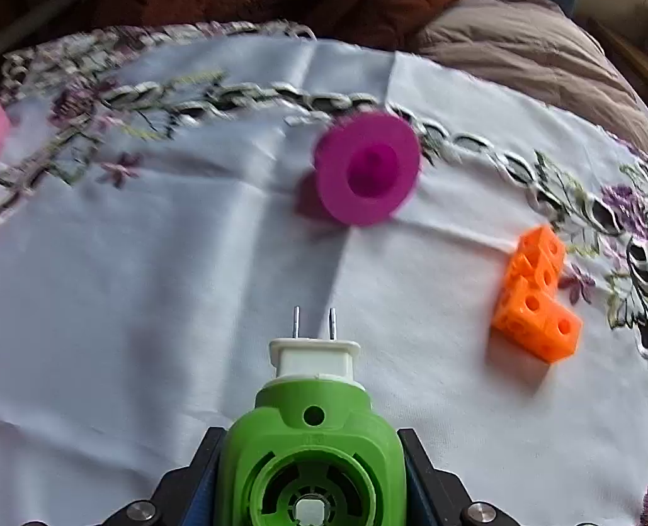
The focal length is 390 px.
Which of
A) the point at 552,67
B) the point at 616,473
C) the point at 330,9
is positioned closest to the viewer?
the point at 616,473

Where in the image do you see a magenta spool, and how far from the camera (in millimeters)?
[368,175], 181 millimeters

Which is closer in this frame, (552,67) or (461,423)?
(461,423)

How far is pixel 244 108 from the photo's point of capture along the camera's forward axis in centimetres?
23.4

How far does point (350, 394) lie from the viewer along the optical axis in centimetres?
9.4

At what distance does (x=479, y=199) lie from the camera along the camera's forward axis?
212 mm

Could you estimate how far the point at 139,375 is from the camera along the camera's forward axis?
134mm

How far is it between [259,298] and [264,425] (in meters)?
0.078

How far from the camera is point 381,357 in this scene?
15.1 cm

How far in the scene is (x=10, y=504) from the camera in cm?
9.3

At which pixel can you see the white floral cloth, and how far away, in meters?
(124, 285), 0.156 meters

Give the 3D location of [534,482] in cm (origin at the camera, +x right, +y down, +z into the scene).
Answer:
(9.1, 8.8, 12.6)

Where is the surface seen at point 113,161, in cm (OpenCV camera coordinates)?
(-12.2, -6.5, 19.9)

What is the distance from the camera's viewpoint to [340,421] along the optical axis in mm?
87

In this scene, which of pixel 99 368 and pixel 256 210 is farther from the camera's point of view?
pixel 256 210

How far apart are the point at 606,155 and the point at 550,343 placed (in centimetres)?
24.2

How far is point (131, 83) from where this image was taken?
0.252 meters

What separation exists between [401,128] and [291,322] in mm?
102

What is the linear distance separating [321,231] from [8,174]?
0.226 meters
